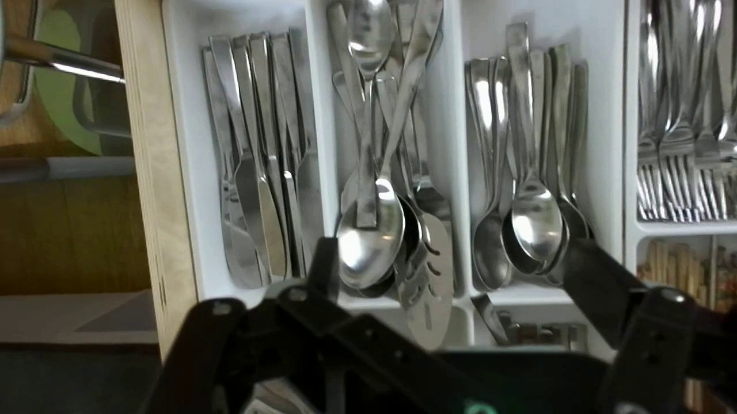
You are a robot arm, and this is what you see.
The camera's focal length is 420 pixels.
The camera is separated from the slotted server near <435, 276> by 36 centimetres.
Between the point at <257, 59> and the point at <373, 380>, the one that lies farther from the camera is the point at <257, 59>.
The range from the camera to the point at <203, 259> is 39 centimetres.
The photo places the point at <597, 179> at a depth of 35 centimetres.
